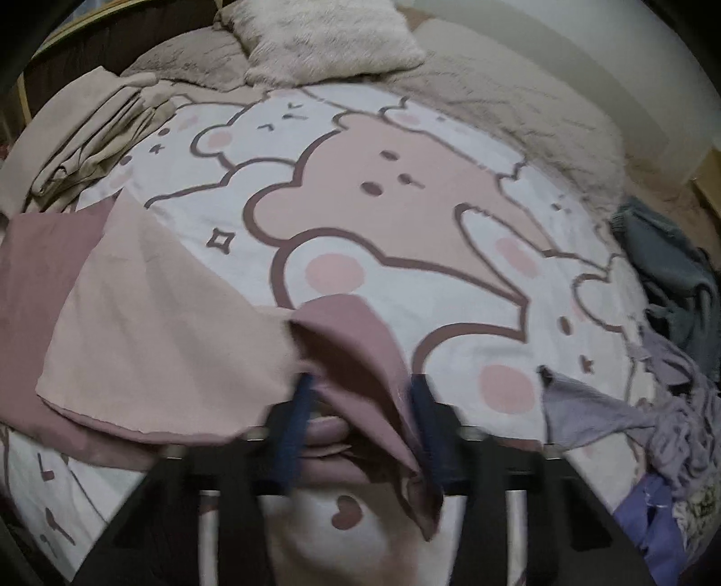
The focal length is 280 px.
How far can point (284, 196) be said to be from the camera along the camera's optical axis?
0.837ft

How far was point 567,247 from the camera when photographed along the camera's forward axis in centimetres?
33.0

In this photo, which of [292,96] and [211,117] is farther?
[292,96]

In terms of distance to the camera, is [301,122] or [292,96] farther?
[292,96]

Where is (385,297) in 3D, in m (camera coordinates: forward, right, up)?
(0.220, 0.017, 0.008)

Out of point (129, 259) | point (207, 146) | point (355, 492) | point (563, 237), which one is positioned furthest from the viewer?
point (563, 237)

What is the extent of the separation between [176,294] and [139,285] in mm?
41

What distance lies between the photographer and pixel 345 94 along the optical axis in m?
0.42

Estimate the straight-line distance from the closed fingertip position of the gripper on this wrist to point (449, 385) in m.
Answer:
0.09

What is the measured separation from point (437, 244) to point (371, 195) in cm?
8.7

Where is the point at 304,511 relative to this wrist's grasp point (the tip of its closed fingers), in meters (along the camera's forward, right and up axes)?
(0.005, -0.037, -0.088)

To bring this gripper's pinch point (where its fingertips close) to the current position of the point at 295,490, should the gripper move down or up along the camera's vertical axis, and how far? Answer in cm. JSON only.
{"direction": "down", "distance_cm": 7.6}

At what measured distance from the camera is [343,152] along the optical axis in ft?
1.03

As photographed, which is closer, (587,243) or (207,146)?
(207,146)

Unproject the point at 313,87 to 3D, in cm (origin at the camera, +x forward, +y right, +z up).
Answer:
(42.1, -10.0, 44.5)

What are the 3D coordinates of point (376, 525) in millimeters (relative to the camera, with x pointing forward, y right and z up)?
(137, 8, -139)

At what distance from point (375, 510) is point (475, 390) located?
0.12 meters

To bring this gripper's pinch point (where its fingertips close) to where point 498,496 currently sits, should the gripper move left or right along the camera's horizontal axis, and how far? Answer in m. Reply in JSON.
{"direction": "right", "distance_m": 0.032}

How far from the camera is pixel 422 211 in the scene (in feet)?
0.93

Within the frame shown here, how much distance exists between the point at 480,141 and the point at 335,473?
55.2cm

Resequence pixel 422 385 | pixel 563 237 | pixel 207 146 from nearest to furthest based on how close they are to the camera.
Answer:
pixel 422 385, pixel 207 146, pixel 563 237

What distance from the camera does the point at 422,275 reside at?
24.1 centimetres

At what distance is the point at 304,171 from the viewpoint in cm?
28.0

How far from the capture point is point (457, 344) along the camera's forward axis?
21.4 centimetres

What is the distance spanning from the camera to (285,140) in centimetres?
31.1

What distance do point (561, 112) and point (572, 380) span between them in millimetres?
638

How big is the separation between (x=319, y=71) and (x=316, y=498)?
650 millimetres
